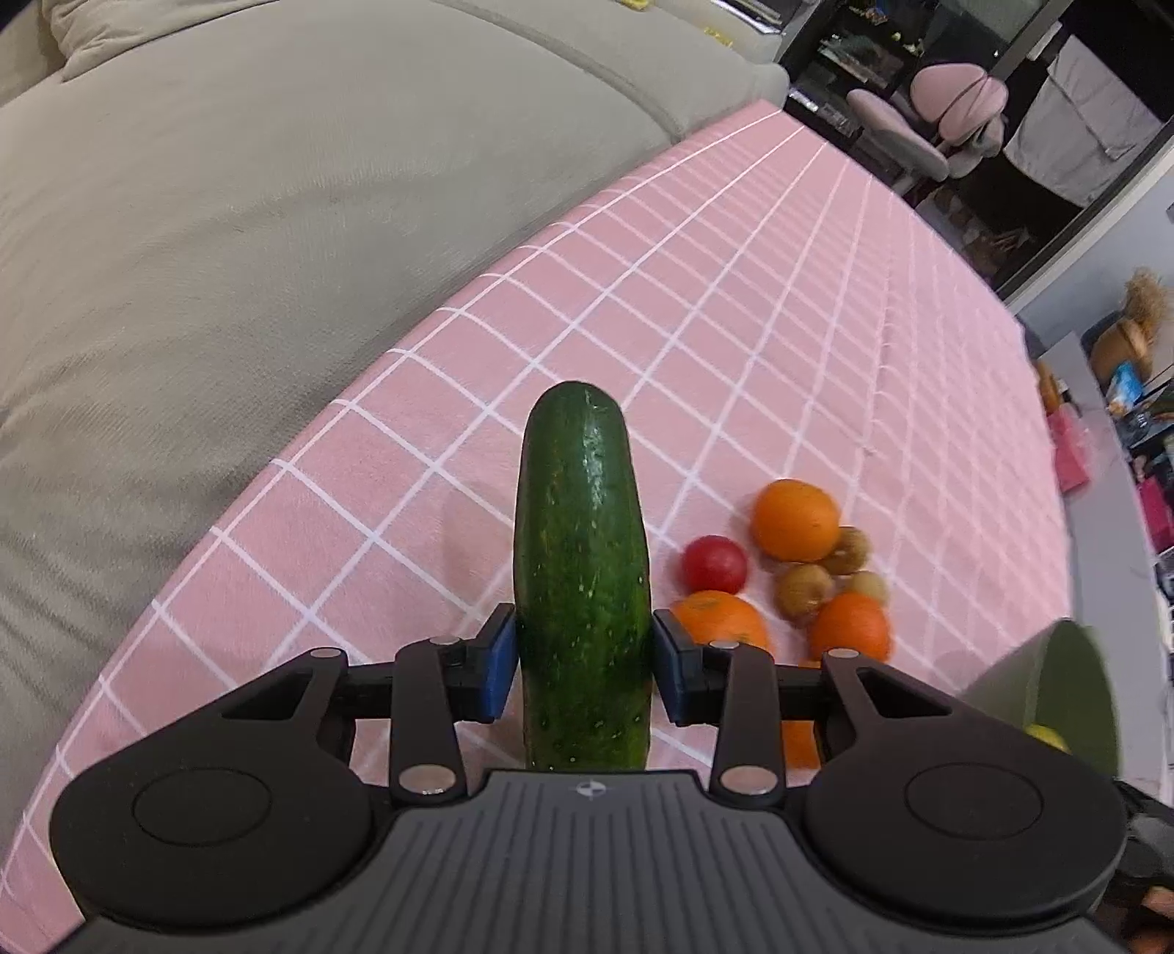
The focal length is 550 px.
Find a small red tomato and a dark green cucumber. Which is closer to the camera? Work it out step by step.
Small red tomato: at (714, 563), depth ≈ 20.7 cm
Dark green cucumber: at (580, 565), depth ≈ 13.0 cm
Depths: 13.0 < 20.7
Answer: dark green cucumber
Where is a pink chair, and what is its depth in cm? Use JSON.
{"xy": [932, 110], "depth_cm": 137.7}
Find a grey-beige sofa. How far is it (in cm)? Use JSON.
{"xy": [257, 183], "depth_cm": 22.8}
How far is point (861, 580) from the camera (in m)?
0.239
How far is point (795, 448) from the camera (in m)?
0.287
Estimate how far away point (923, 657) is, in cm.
25.9
